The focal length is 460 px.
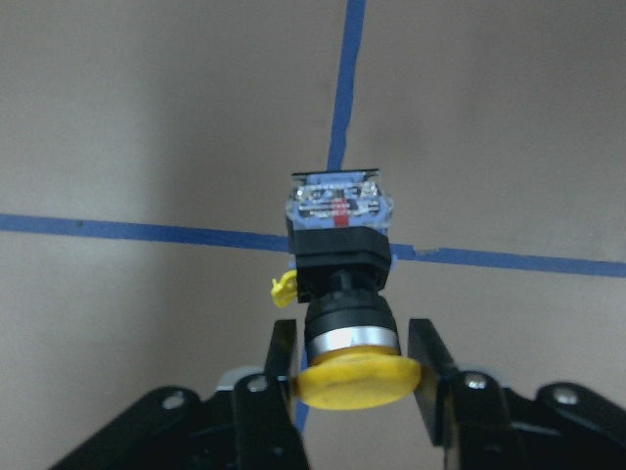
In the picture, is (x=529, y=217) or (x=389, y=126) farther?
(x=529, y=217)

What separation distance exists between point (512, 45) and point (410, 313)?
165 mm

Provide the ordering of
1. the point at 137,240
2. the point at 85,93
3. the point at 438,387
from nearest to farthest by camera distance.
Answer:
the point at 438,387
the point at 85,93
the point at 137,240

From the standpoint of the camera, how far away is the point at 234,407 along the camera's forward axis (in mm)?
103

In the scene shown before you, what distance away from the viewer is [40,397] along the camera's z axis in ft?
0.92

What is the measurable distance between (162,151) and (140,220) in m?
0.04

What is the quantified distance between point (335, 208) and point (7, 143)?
0.639ft

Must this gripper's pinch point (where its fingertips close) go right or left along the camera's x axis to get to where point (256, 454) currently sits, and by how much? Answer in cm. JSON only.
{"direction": "left", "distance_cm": 2.3}

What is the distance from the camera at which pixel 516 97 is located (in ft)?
0.85

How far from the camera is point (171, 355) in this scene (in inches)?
11.03

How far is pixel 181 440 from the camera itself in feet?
0.32

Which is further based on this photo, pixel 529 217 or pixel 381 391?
pixel 529 217

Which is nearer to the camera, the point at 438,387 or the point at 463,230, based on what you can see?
the point at 438,387

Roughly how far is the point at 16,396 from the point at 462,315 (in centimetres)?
28.0

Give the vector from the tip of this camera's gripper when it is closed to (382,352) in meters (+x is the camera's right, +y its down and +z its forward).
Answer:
(0.006, -0.005, -0.029)

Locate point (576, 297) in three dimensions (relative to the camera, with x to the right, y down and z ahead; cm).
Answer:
(16.5, 4.1, 29.5)

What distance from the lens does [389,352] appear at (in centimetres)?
13.2

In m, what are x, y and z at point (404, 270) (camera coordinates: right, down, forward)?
(0.051, 0.023, 0.279)

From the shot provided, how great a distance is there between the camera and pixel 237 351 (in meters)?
0.28

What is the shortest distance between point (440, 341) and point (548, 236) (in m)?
0.18

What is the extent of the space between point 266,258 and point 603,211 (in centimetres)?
20.8

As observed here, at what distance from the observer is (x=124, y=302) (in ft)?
0.88

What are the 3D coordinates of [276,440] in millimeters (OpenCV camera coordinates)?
(-8, 38, 84)

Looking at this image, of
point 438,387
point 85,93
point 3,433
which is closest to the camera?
point 438,387

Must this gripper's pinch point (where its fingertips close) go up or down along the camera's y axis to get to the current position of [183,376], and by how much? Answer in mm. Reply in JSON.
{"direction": "down", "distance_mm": 50}

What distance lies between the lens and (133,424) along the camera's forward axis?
0.10m

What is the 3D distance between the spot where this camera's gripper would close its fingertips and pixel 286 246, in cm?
11.8
